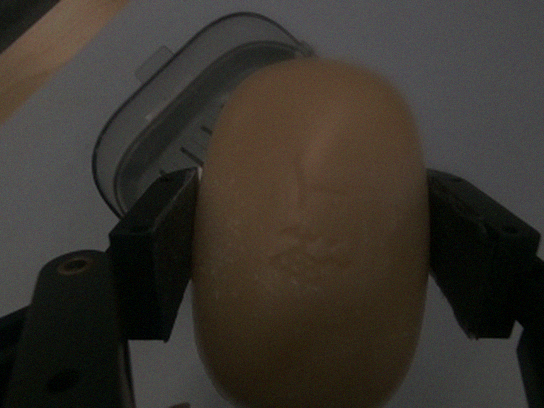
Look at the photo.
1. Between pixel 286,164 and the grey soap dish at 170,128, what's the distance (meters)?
approximately 0.134 m
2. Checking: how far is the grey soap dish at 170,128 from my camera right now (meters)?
approximately 0.198 m
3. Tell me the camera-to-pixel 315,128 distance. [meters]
approximately 0.083 m
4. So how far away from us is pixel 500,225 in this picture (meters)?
approximately 0.072 m
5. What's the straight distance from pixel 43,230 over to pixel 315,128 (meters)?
approximately 0.204 m
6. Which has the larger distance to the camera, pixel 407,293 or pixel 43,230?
pixel 43,230
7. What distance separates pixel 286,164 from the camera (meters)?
approximately 0.081 m
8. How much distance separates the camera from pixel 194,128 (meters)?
approximately 0.200 m
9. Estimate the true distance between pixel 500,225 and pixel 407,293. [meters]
approximately 0.024 m
